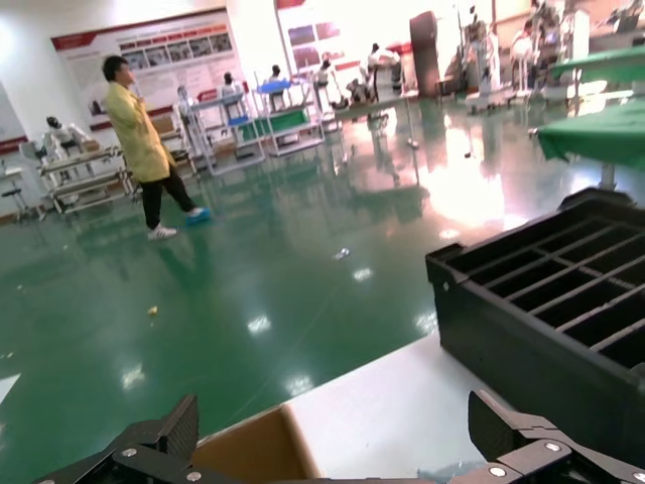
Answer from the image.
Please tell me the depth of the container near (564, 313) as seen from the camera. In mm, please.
469
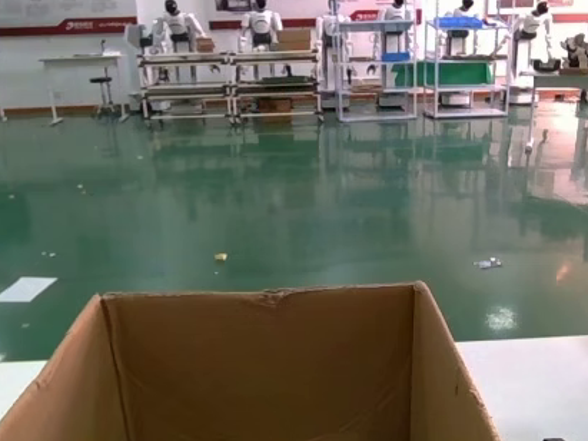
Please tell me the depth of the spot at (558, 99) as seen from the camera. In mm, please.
6540
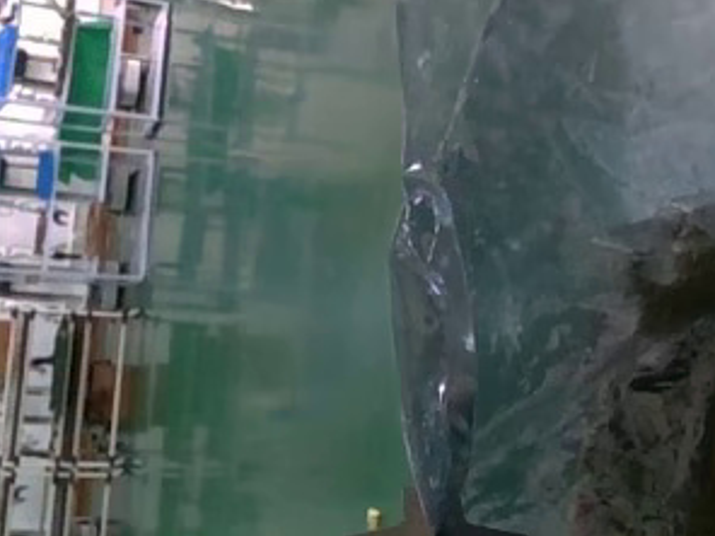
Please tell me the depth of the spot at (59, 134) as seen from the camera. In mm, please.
6039
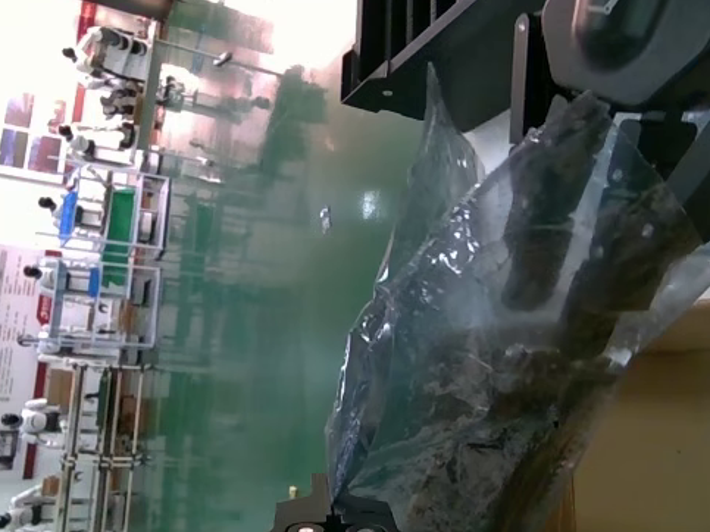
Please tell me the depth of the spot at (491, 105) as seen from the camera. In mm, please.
625
